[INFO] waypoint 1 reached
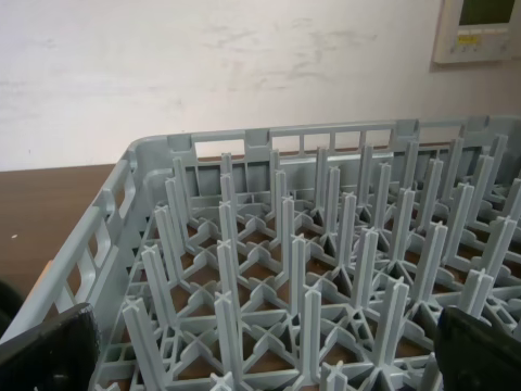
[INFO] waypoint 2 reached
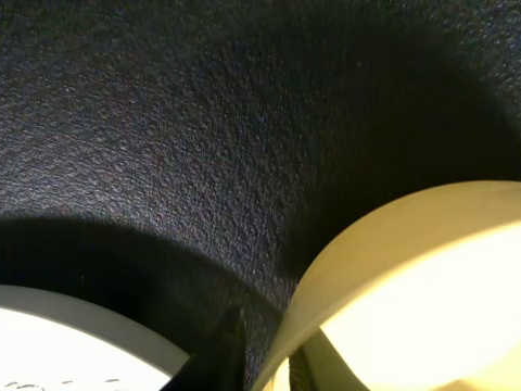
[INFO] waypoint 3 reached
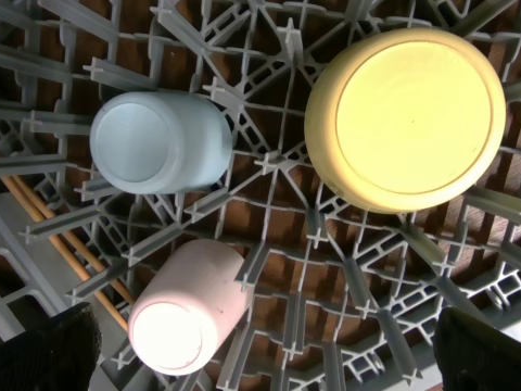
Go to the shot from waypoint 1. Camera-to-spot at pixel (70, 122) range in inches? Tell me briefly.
It's about 22.8 in away.
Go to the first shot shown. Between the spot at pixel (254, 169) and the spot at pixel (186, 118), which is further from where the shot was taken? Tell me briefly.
The spot at pixel (186, 118) sits farther back.
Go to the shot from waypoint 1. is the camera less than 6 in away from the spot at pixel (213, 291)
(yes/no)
no
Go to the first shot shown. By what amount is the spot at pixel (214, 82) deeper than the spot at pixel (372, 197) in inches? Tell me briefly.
Looks like 5.1 in.
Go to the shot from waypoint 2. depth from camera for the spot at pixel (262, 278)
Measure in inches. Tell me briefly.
It's 4.3 in away.
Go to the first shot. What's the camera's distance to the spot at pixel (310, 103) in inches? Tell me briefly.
23.9 in from the camera.
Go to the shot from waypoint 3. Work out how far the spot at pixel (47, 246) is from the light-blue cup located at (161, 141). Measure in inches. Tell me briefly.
That's roughly 7.2 in.
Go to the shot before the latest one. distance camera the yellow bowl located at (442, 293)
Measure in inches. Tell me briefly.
Close to 3.9 in.
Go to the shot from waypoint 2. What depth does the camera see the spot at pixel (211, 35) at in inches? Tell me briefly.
3.4 in.
